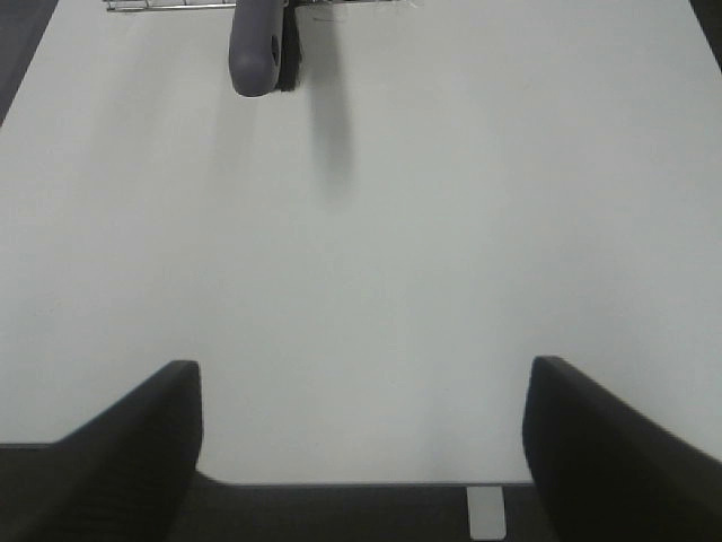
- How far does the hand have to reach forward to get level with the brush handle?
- About 25.5 centimetres.
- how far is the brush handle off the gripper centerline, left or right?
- Left: 5.6 centimetres.
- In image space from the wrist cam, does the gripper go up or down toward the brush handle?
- Up.
